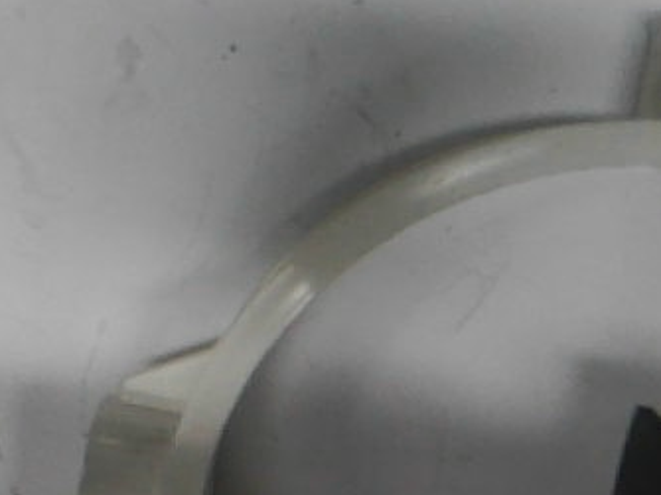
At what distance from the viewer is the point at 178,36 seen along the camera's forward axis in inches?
5.54

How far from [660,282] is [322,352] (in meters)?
0.050

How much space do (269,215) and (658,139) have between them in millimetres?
55

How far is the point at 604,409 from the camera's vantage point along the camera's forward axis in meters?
0.146

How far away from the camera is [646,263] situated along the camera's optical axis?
0.144m

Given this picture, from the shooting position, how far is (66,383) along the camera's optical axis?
0.476ft

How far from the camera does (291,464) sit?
0.146 metres

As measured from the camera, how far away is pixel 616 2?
0.462ft

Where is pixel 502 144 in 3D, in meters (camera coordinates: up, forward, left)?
(0.014, 0.138, -0.024)

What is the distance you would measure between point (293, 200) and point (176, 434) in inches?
1.50

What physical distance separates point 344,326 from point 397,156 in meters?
0.026

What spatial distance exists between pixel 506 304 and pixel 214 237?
0.146 ft

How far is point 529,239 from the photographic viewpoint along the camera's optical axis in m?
0.144

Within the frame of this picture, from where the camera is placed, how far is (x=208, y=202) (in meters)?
0.143

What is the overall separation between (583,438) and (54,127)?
9.1 centimetres

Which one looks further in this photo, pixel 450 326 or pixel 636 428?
pixel 450 326

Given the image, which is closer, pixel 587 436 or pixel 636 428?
pixel 636 428

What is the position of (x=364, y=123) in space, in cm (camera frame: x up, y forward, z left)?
(1.8, 14.2, -0.5)

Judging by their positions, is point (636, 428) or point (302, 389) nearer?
point (636, 428)

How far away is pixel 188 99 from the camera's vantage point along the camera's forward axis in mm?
141

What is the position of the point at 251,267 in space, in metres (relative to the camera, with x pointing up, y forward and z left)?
(-0.003, 0.144, 0.012)
